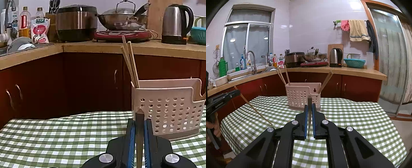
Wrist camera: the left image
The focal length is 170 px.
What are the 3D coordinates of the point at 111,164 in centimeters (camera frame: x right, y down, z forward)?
(0.2, 3.5, 7.0)

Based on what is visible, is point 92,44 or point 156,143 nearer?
point 156,143

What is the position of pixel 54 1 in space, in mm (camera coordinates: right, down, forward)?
(-379, -588, 1157)

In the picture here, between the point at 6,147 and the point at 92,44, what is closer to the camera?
the point at 6,147

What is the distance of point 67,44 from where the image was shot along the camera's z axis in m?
0.949

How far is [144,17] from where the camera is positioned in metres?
0.987

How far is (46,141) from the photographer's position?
437 mm

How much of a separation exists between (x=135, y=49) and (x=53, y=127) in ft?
1.646

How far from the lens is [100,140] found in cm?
43.8

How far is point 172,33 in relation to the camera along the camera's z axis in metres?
0.880

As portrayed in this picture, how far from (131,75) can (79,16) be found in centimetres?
80.4

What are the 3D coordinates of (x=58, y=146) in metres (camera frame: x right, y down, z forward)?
(-0.118, 0.156, 0.418)

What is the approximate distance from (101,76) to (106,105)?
0.524 ft

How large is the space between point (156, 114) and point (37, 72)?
0.621m

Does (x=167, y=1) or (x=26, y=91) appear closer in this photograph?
(x=26, y=91)

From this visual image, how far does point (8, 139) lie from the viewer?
17.24 inches

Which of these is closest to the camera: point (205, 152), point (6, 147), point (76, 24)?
point (205, 152)

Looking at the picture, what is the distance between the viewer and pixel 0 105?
608 mm

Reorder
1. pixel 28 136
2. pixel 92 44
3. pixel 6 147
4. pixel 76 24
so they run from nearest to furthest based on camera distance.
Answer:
pixel 6 147 → pixel 28 136 → pixel 92 44 → pixel 76 24

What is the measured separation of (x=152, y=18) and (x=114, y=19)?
384 millimetres

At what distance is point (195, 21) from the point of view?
93.5cm

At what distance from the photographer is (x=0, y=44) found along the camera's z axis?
3.480 ft

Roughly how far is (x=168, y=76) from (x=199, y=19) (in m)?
0.512
